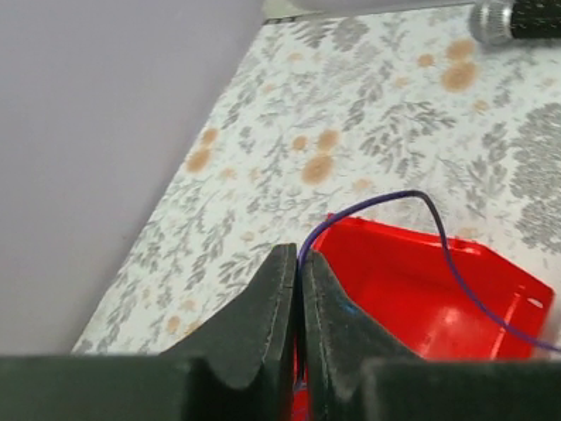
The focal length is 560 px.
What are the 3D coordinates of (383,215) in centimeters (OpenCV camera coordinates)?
(10.1, 0.5, 53.8)

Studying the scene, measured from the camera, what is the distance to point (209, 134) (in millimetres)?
769

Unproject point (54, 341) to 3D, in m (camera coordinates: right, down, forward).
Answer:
(-0.270, 0.156, 0.678)

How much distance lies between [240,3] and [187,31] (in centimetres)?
11.6

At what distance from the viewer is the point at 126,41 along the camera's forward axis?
69.8 centimetres

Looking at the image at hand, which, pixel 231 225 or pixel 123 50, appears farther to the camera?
pixel 123 50

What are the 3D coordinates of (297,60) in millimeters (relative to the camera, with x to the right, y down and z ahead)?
(24, -206, 751)

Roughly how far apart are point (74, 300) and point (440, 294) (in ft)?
1.475

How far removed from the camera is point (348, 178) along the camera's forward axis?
1.930 feet

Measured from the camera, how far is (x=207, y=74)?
31.52 inches

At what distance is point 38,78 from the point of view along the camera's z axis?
62.4 centimetres

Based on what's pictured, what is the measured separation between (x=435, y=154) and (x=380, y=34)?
0.219 m

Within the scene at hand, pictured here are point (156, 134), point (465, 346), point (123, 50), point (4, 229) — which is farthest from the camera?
point (156, 134)

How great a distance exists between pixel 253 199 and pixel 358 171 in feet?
0.440

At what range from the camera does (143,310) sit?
2.147 feet

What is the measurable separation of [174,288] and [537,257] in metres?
0.393

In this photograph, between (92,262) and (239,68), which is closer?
(92,262)

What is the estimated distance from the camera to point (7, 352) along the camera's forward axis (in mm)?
637

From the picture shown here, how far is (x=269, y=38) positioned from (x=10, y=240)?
0.448m

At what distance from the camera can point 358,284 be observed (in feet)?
1.666

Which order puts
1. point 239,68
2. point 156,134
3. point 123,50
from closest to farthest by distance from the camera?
point 123,50
point 156,134
point 239,68

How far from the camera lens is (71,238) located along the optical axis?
2.220ft
